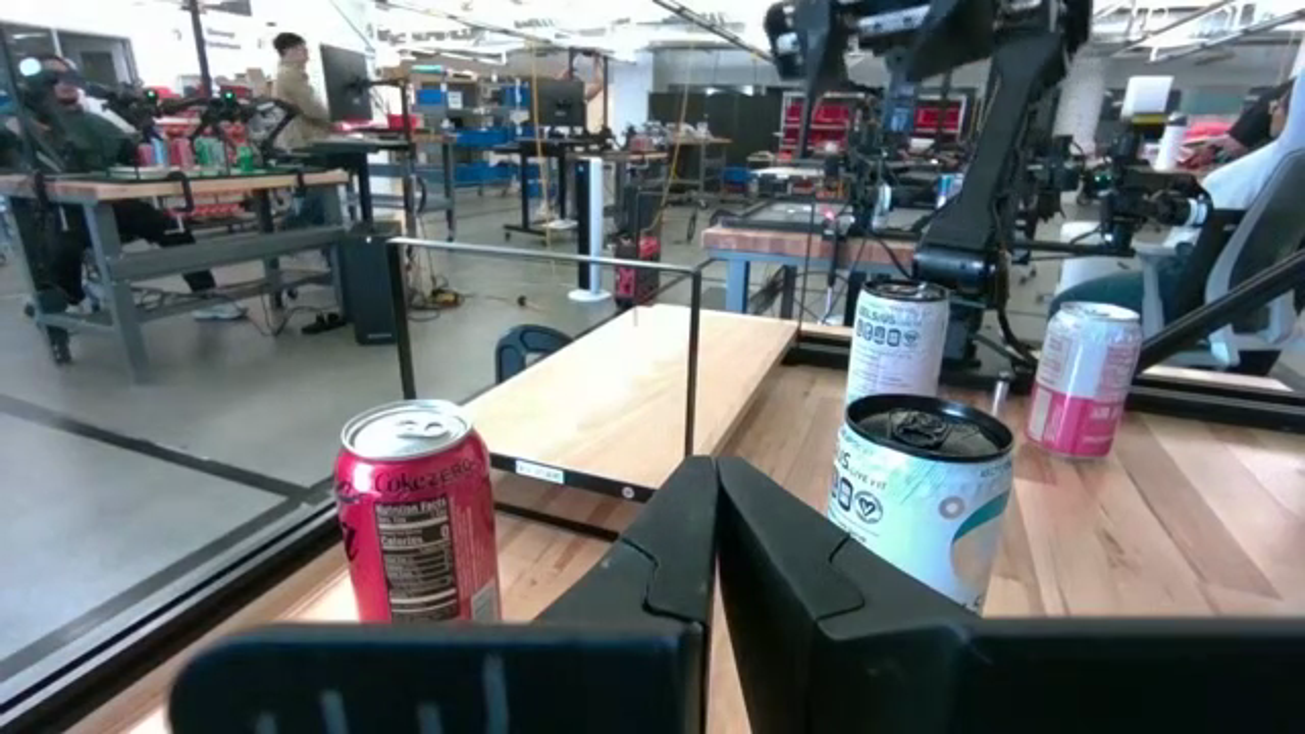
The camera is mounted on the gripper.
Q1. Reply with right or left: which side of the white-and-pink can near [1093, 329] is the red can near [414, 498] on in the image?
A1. left

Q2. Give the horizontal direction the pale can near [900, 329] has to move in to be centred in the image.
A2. left

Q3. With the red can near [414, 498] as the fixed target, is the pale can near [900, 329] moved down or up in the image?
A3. down

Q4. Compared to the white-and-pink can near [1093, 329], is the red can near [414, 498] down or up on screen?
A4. down

